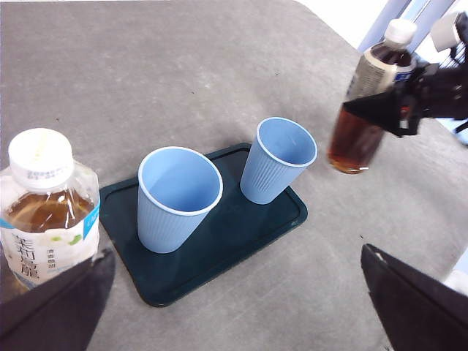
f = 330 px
Sweeping a ruler's edge bottom-to-top across the picture, which object does it meet first, the bottle at x=49, y=204 or the white cap at x=39, y=151? Answer: The bottle.
Dragging the white cap at x=39, y=151 to the left in the image: toward the centre or away from the centre? Answer: Away from the centre.
